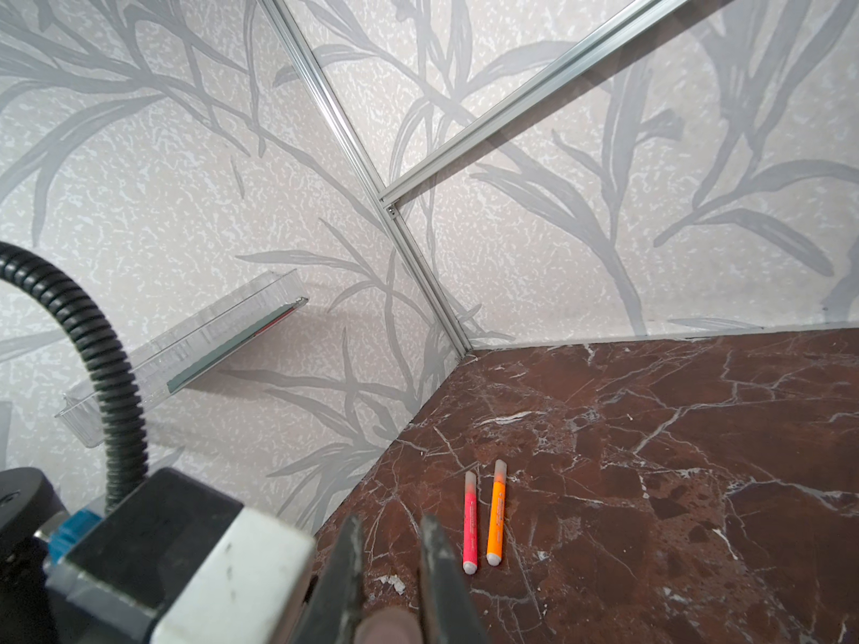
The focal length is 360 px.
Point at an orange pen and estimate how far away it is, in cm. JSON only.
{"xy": [494, 551], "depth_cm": 40.2}
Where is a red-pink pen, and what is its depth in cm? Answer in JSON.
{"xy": [469, 477], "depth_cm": 51.6}
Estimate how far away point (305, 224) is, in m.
0.737
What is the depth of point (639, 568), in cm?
32.4
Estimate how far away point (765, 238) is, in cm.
43.5
